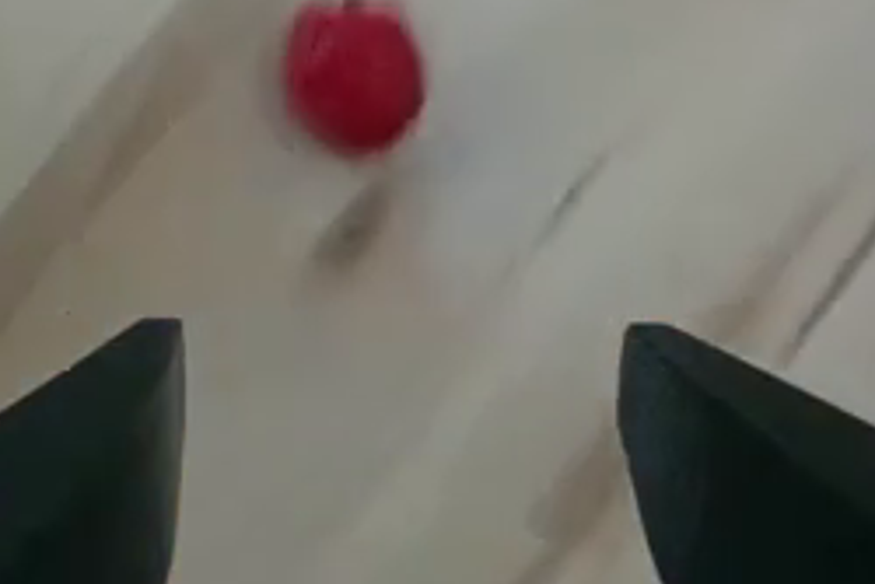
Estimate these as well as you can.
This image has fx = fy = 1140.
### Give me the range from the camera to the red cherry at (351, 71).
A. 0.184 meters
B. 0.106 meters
A

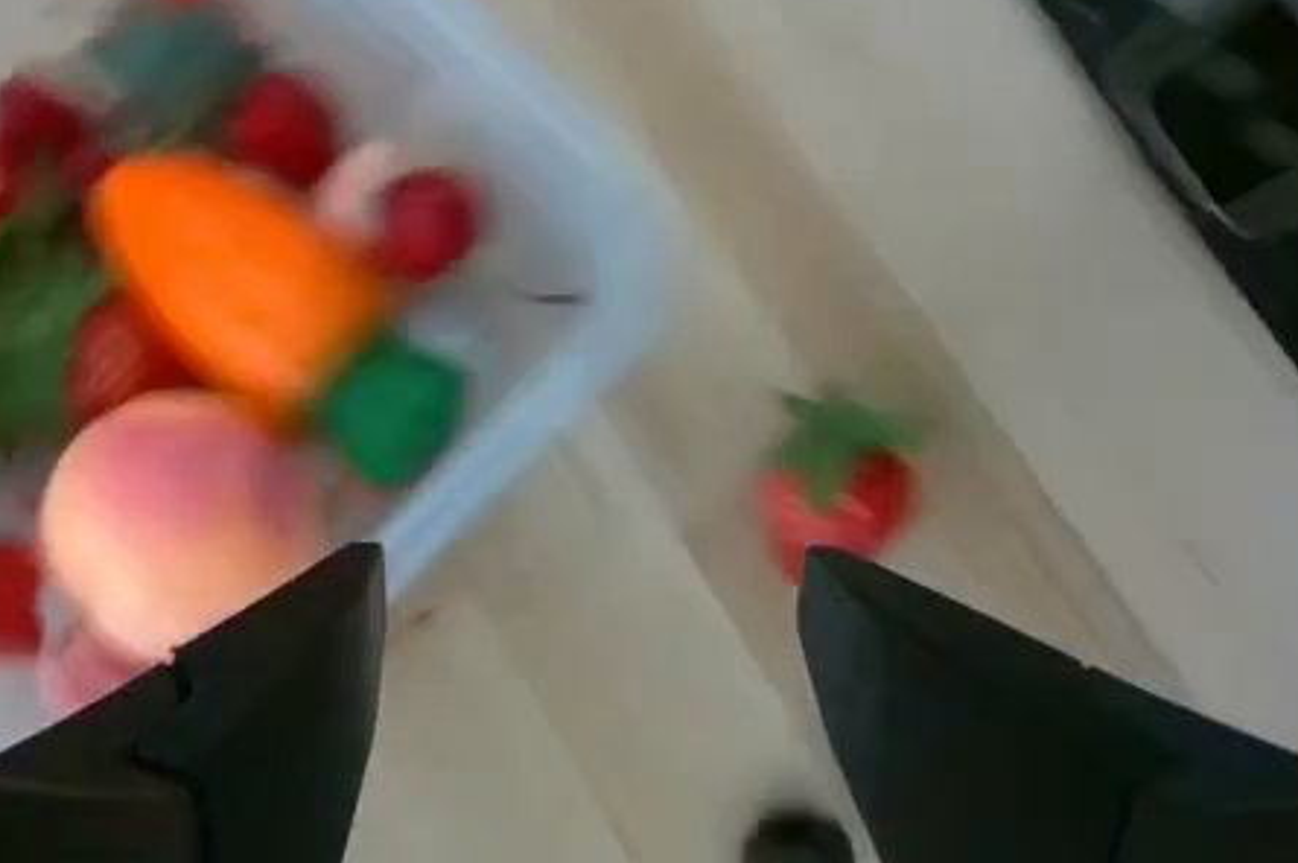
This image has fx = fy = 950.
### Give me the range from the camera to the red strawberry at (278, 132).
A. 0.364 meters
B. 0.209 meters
B

